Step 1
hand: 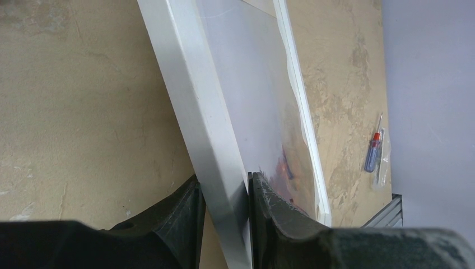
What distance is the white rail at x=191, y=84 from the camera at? About 109 mm.
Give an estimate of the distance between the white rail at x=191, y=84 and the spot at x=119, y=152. About 175 mm.
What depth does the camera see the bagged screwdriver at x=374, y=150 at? About 592 mm.
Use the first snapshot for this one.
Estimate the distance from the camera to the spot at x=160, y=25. About 104 mm.
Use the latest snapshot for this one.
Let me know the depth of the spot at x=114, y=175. About 243 mm.
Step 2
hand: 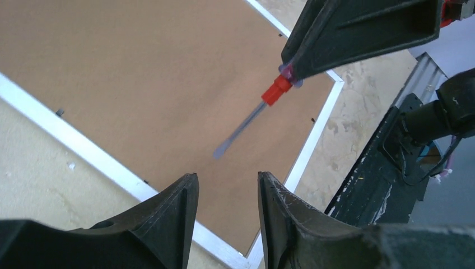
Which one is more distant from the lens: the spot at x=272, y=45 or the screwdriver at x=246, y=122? The spot at x=272, y=45.
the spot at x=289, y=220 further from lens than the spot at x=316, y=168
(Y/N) N.
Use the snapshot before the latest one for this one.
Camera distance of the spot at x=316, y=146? About 454 mm.
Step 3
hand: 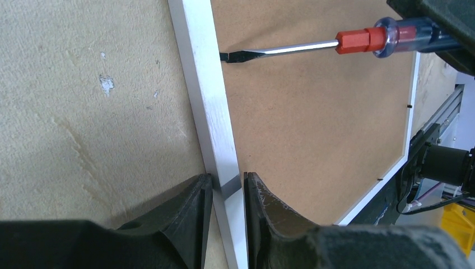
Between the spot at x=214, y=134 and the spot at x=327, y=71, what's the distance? About 121 mm.
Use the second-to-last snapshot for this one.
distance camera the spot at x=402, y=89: About 509 mm.
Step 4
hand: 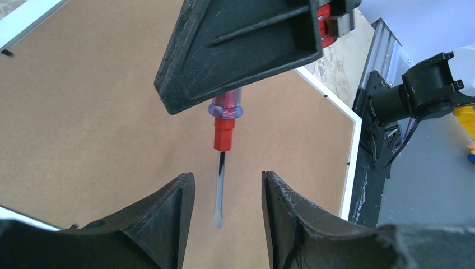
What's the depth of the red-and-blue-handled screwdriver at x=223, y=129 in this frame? About 131 mm.
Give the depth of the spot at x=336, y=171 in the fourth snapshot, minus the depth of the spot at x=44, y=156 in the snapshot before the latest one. 272 mm.
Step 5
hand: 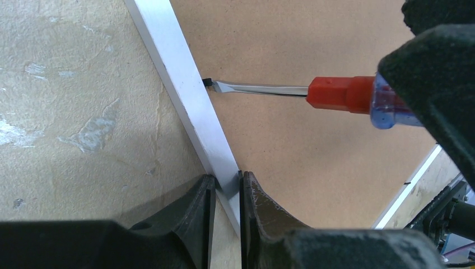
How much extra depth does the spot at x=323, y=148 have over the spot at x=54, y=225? About 171 mm.
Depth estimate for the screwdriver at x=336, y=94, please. About 77 mm.
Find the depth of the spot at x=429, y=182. About 393 mm.
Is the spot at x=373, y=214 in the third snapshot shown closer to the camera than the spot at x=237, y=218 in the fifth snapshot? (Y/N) N.
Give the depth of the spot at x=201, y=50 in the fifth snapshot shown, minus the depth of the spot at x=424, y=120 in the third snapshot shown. -315 mm.
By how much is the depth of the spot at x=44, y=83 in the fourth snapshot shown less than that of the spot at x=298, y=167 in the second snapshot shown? 107 mm.
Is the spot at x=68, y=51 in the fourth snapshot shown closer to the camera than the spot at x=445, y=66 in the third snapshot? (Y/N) Y.
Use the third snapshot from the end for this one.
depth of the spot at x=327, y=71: About 200 mm.
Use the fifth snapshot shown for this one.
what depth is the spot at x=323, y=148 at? About 204 mm.
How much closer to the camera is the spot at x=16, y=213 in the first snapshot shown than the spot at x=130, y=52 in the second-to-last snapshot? 47 mm.
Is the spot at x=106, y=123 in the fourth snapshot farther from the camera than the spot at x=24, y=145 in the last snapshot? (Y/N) Y.
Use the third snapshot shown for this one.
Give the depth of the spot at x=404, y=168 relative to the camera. About 385 mm.
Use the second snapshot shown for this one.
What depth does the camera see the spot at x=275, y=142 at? About 307 mm.
